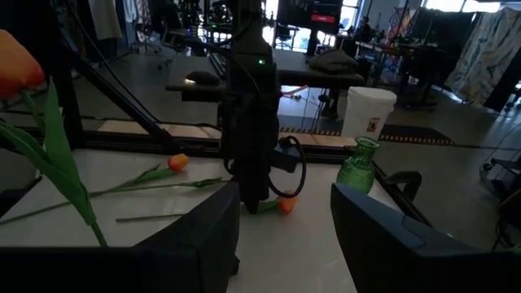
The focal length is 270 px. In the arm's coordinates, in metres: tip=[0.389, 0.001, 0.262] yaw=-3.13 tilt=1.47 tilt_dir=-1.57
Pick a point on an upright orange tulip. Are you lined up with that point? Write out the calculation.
Upright orange tulip: pixel (16, 68)
Spot straight below the gripper: below the picture
Gap right in the picture ≈ -0.181 m
Gap up in the picture ≈ 0.094 m
Picture right, in the arm's axes = (cos(yaw), sin(yaw)) = (cos(-3.13), sin(-3.13)) = (-1.000, -0.012)
Picture up, in the arm's axes = (-sin(yaw), cos(yaw)) = (0.012, -1.000)
Move = gap right · picture right + gap up · picture up = -0.181 · (-1.000, -0.012) + 0.094 · (0.012, -1.000) = (0.182, -0.092) m
New position = tip + move = (0.389, 0.001) + (0.182, -0.092) = (0.571, -0.091) m
Length of the move = √(0.182² + (-0.092)²) = 0.204 m
Lined up (within 0.02 m)? 0.204 ≥ 0.02, so no
